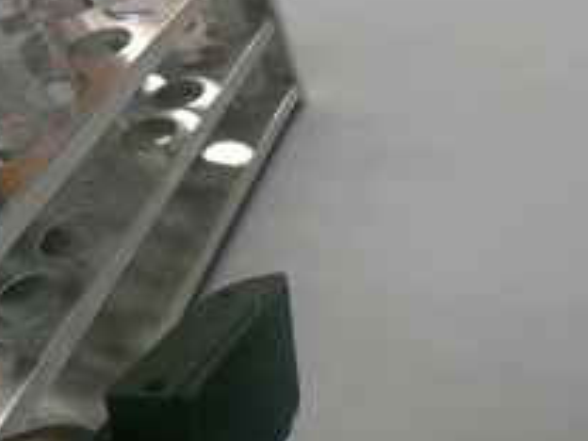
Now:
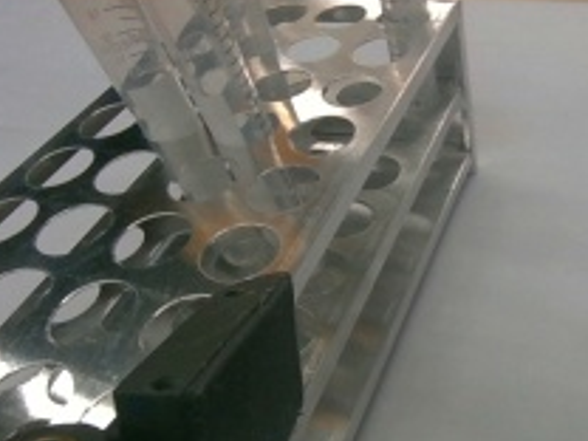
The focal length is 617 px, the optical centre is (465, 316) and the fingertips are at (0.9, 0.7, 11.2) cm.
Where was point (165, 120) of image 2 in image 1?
out of view
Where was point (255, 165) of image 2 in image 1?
[30, 72]
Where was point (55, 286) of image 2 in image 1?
out of view
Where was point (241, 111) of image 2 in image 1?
[20, 30]
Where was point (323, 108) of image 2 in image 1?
[105, 22]
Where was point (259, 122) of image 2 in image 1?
[35, 34]
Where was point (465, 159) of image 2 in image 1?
[290, 90]
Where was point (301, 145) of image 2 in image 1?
[79, 54]
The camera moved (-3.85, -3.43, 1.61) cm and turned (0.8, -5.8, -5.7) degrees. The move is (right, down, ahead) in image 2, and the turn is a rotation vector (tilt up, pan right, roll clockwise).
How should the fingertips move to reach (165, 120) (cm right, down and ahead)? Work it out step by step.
In image 1: out of view, so can't triangulate
Estimated depth ≈ 16.7 cm
Right of the camera = (x - centre x) * depth / focal length = (165 - 465) * 16.7 / 617 = -8.1 cm
Down from the camera = (y - centre y) * depth / focal length = (120 - 316) * 16.7 / 617 = -5.3 cm
From the fingertips = (right, down, depth) - fingertips = (-8.1, -5.3, 16.7) - (0.9, 0.7, 11.2) = (-9.0, -6.0, 5.5) cm
Between the fingers? no
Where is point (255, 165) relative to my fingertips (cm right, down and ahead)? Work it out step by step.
In image 1: (30, 72)
Lens distortion: small
Without the rotation = (30, 72) rotated by (-0.8, 5.8, 5.7) degrees = (143, 60)
Shift in x = 143 - 255 = -112 px
Pixels from centre = 143 - 465 = -322 px
Depth = (focal length * move right - pixels from centre * move ahead) / shift = (617 * (-3.85) - (-322) * 1.61) / (-112) = (-2375.45 - (-518.42)) / (-112) = -1857.03 / (-112) = 16.6 cm
Right of the camera = (x - centre x) * depth / focal length = (255 - 465) * 16.6 / 617 = -5.6 cm
Down from the camera = (y - centre y) * depth / focal length = (165 - 316) * 16.6 / 617 = -4.1 cm
From the fingertips = (right, down, depth) - fingertips = (-5.6, -4.1, 16.6) - (0.9, 0.7, 11.2) = (-6.5, -4.8, 5.4) cm
Between the fingers? no
